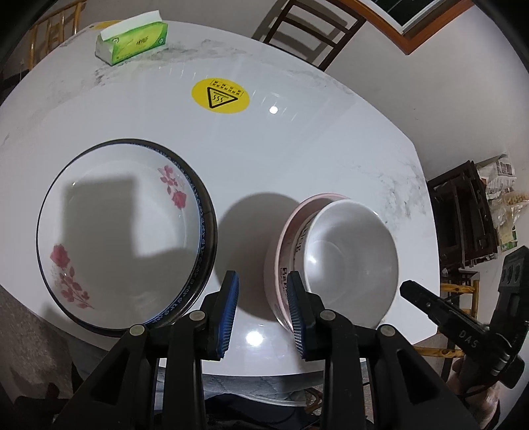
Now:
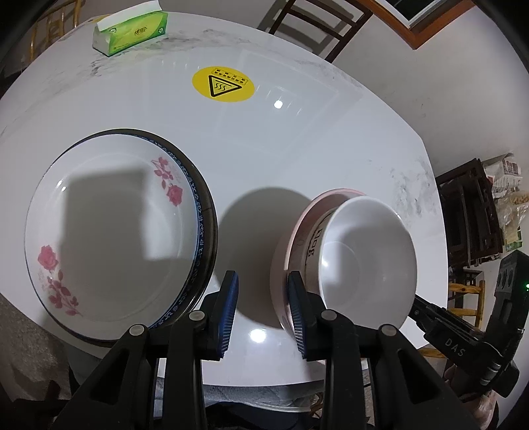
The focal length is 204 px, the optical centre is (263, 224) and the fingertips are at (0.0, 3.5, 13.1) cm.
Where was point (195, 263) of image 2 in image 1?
[197, 262]
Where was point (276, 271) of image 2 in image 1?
[269, 268]
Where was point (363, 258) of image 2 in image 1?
[348, 257]
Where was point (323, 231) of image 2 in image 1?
[308, 230]
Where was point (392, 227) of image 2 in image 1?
[374, 227]
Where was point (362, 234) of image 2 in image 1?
[347, 234]
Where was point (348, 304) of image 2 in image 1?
[337, 299]
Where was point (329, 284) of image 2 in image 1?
[315, 280]
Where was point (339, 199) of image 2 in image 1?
[324, 203]
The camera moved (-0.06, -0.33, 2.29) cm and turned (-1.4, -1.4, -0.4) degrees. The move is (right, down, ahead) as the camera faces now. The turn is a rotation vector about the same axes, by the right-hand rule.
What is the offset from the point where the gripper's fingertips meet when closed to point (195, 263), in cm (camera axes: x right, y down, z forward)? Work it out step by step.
Match in image 1: (197, 262)
Lens distortion: small
With the camera's turn undone = (197, 262) rotated by (1.4, 1.4, 0.4) degrees = (202, 256)
Shift in x = 202 - 195 = 7 px, too small to triangulate
Depth ≈ 14.8 cm
Right of the camera ≈ -5.2 cm
Down from the camera ≈ 2.9 cm
Offset = (right, down, depth) - fingertips = (-5.2, 2.9, 14.8) - (0.0, 3.5, 13.1) = (-5.2, -0.6, 1.7) cm
Between the fingers? no
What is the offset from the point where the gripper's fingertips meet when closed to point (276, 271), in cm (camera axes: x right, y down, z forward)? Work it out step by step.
Match in image 1: (269, 268)
Lens distortion: small
With the camera's turn undone = (269, 268) rotated by (1.4, 1.4, 0.4) degrees = (274, 263)
Shift in y = 263 - 271 = -8 px, too small to triangulate
Depth ≈ 13.4 cm
Right of the camera = (x - centre x) · depth / focal length = (276 - 263) · 13.4 / 204 = 0.9 cm
Down from the camera = (y - centre y) · depth / focal length = (271 - 224) · 13.4 / 204 = 3.1 cm
Offset = (right, down, depth) - fingertips = (0.9, 3.1, 13.4) - (0.0, 3.5, 13.1) = (0.9, -0.4, 0.3) cm
Between the fingers? yes
